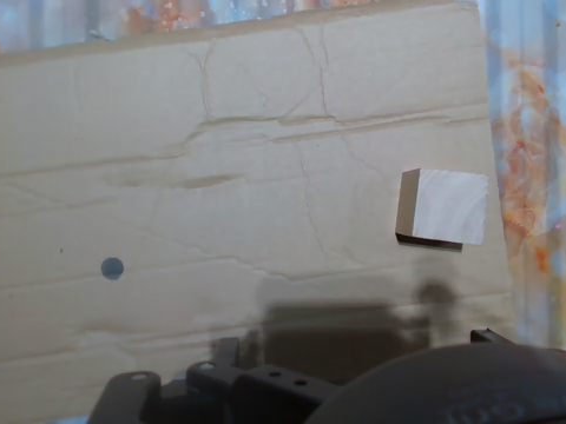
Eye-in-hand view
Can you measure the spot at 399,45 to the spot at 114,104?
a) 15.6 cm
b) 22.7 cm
b
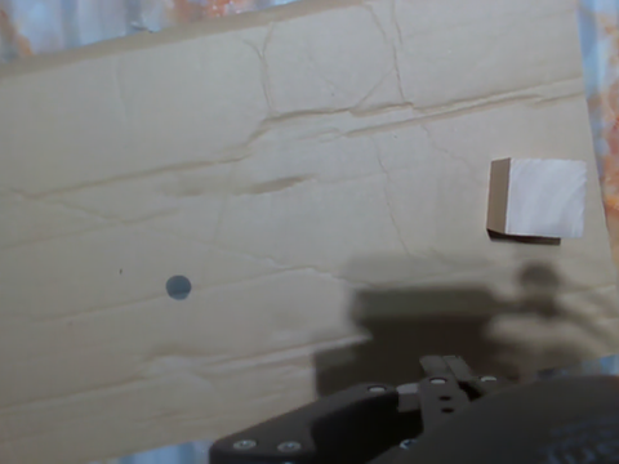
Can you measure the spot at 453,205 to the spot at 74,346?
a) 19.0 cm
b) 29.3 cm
b
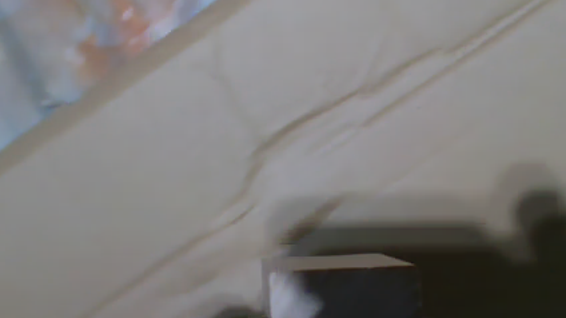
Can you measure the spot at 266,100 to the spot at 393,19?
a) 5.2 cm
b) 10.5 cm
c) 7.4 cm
c
